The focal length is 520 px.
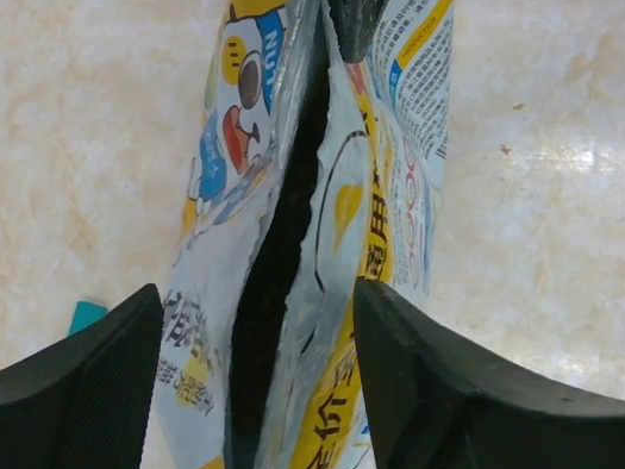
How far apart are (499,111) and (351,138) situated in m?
0.306

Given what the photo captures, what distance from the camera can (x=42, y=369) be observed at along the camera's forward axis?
78mm

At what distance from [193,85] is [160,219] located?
0.127 m

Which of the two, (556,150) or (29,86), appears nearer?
(556,150)

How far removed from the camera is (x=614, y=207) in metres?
0.395

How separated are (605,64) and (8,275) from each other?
53.8cm

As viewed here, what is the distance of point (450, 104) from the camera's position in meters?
0.424

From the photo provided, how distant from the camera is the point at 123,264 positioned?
444 mm

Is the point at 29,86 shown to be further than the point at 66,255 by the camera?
Yes

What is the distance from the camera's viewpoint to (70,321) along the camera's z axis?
442 mm

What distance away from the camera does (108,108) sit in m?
0.469

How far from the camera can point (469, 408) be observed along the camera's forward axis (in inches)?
2.90

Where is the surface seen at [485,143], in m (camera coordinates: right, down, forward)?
(0.134, -0.071, 0.415)

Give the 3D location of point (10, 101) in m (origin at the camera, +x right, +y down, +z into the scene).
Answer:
(-0.305, -0.134, 0.488)

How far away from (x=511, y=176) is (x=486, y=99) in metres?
0.066

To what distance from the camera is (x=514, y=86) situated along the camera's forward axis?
0.418m

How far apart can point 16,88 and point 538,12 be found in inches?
19.07

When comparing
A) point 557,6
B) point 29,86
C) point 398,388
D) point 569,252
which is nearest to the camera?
point 398,388

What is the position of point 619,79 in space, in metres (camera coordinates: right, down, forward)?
(0.231, -0.118, 0.408)

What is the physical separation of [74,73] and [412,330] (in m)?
0.488

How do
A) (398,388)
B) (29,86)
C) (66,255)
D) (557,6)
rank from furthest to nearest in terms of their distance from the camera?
(29,86), (66,255), (557,6), (398,388)

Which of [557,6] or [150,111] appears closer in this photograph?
[557,6]

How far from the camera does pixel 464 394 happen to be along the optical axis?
7.1 centimetres
